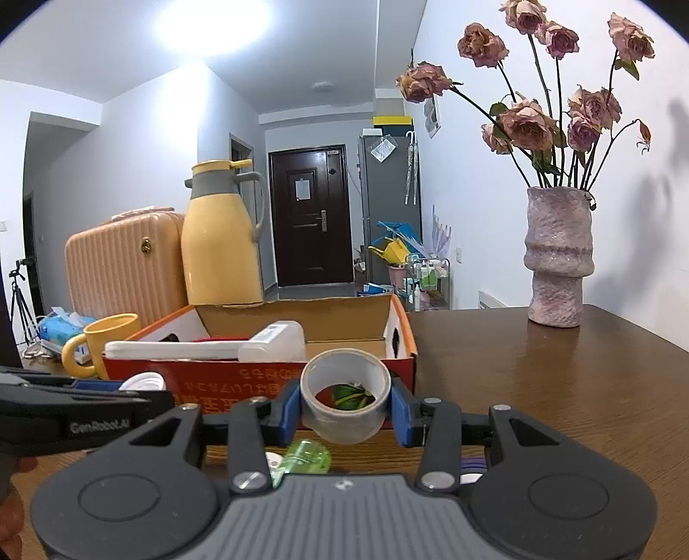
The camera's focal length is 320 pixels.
Let me know the depth of pixel 370,289. Answer in a sentence.
From where the picture was taken, pixel 370,289 is about 304 cm away.
What distance separates pixel 370,289 from pixel 212,535? Answer in a sentence.
The segment joining pixel 370,289 and pixel 212,535 has a length of 302 cm.
Roughly how much farther back than pixel 220,253 is pixel 448,51? Answer in a sentence.
The additional distance from the camera to pixel 448,51, beyond pixel 220,253, is 84 cm.
What's the length of the vector from pixel 441,219 to pixel 206,70? Answer in a sentence.
The actual distance between pixel 441,219 and pixel 206,70 is close to 275 cm.
Estimate the camera's range to pixel 416,219. Answer in a sentence.
From the viewpoint of this photo, pixel 416,219 is 294 cm away.
Let me know the depth of pixel 441,219. Answer in a sentence.
The distance from the camera to pixel 441,219 is 217 cm.
Depth check: which is nearer the camera, pixel 212,535 or pixel 206,70? Answer in a sentence.
Between pixel 212,535 and pixel 206,70, the one more in the foreground is pixel 212,535.
what is distance between pixel 448,51 and pixel 220,253
Answer in a sentence.
From pixel 448,51 to pixel 220,253 it is 184 cm.
